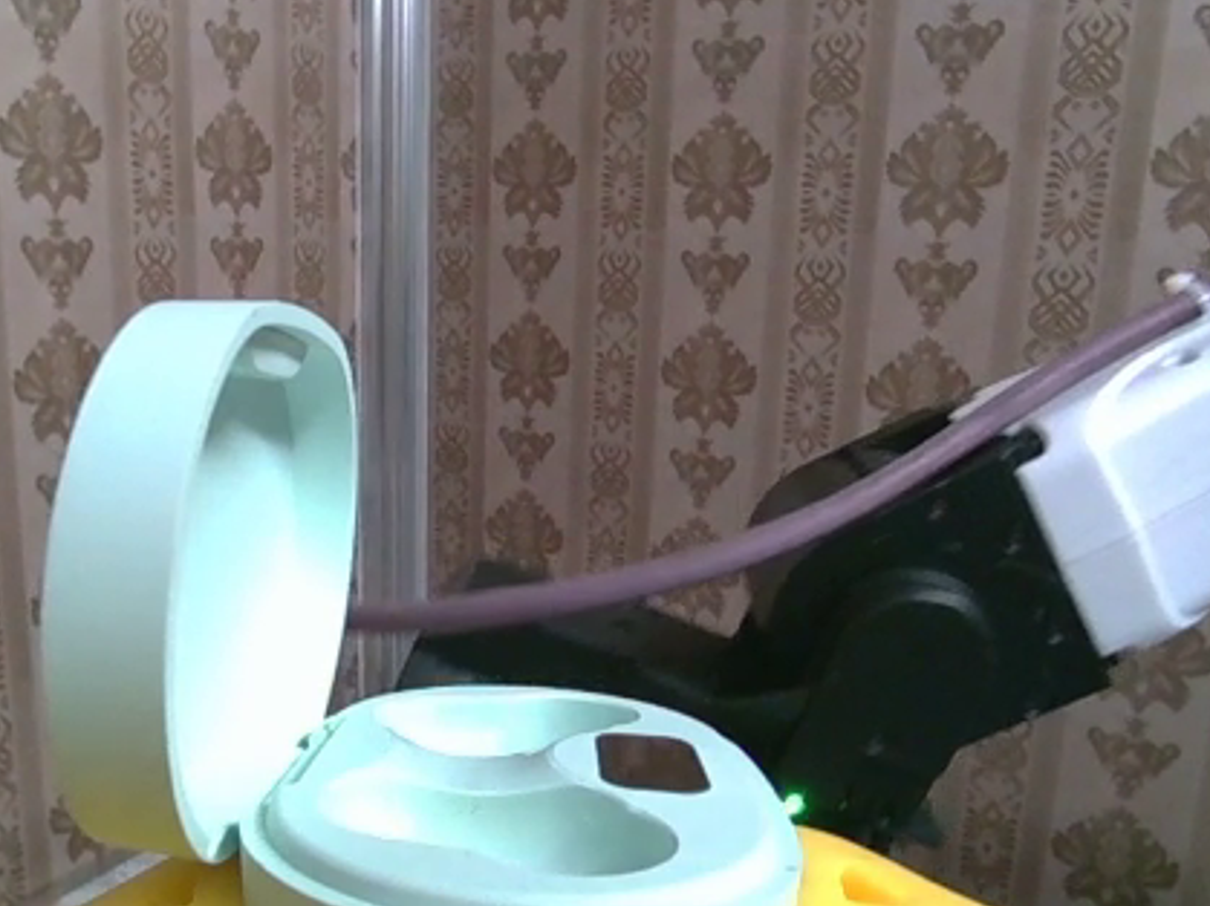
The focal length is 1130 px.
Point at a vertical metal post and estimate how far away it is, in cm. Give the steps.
Pixel: (411, 174)
Opposite edges: (359, 198), (431, 199)
Size in the image = √((431 − 359)² + (199 − 198)²) = 72 px
True size ≈ 5.5 cm
Distance from the camera = focal length × true size ÷ size in the image = 1130 × 5.5 ÷ 72 = 86.3 cm
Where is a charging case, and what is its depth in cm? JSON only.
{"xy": [521, 895], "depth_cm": 6.3}
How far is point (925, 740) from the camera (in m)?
0.232
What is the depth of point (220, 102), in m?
0.728
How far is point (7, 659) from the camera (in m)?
0.651
